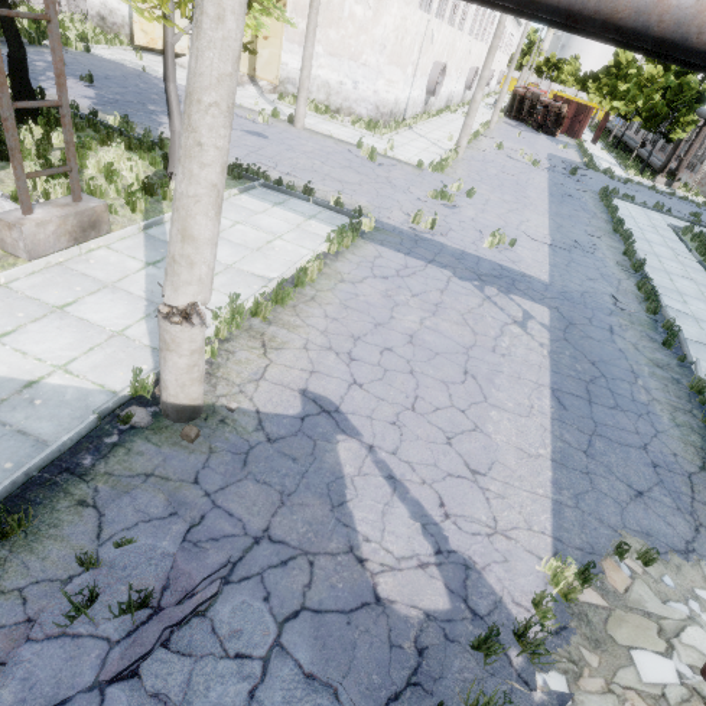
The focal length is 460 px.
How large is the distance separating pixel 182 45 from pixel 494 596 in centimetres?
3175

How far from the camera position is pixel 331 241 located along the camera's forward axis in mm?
10762

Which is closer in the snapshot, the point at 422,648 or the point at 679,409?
the point at 422,648

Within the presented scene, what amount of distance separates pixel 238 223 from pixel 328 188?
476cm

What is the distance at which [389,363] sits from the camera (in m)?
7.81

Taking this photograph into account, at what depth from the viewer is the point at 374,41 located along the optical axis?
78.8ft

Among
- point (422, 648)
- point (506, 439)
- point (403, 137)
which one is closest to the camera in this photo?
point (422, 648)

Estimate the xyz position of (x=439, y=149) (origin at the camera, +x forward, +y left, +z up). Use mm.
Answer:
(25175, -4708, 10808)

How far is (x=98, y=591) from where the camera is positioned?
3986mm

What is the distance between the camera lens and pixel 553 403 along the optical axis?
7.90 meters

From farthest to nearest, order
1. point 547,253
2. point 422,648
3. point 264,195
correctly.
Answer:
point 547,253 > point 264,195 > point 422,648

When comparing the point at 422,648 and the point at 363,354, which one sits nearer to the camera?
the point at 422,648

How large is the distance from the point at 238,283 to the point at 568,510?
22.0 feet

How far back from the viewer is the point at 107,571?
13.6 ft

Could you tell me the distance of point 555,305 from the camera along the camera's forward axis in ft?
37.7

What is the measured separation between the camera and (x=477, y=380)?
796 cm

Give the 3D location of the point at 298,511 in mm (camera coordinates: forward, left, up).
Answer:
(5068, 597, -1775)

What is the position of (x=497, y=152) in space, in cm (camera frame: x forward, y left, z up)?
(2898, -903, 1235)

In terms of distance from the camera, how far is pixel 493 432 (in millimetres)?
6906

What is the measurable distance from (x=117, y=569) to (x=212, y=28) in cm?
470

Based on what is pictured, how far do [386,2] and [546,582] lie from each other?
26.5m

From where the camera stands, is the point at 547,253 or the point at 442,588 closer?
the point at 442,588

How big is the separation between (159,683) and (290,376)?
4.15m
